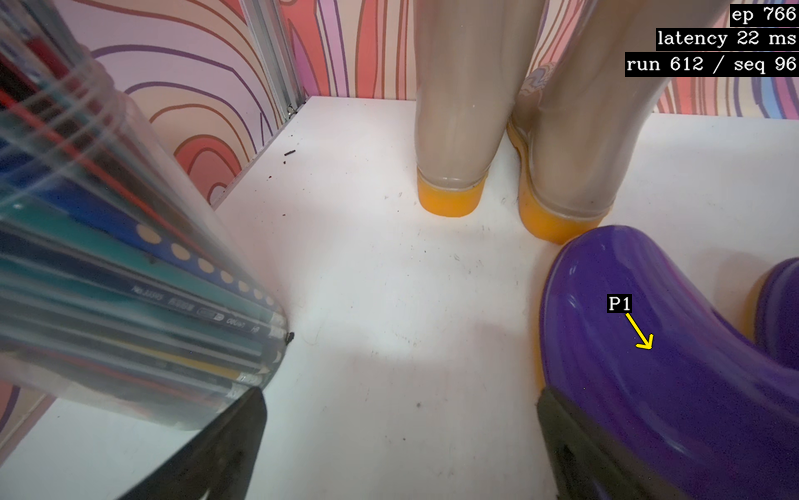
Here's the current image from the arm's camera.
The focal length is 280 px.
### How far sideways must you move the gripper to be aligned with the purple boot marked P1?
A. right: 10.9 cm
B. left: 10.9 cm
A

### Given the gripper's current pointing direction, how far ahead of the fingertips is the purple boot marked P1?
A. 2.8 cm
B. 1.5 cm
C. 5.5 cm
A

